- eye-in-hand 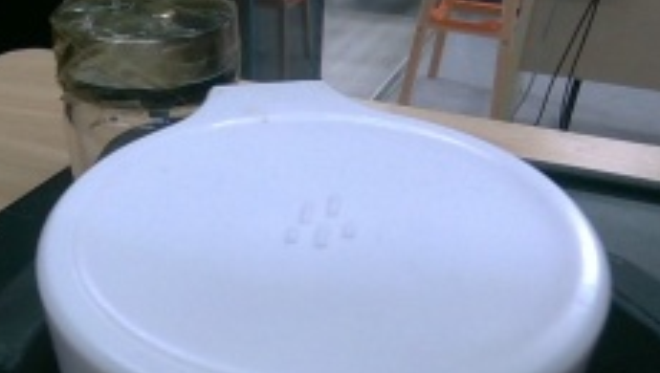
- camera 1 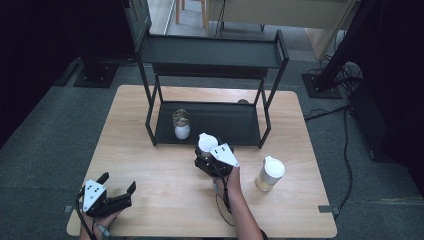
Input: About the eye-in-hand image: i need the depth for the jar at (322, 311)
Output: 4.8 cm
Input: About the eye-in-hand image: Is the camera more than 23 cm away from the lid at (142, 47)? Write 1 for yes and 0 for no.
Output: 0
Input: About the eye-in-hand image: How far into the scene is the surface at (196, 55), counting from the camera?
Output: 17.7 cm
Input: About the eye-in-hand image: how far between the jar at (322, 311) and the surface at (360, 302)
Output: 0.3 cm
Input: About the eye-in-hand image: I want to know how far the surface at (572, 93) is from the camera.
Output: 211.8 cm
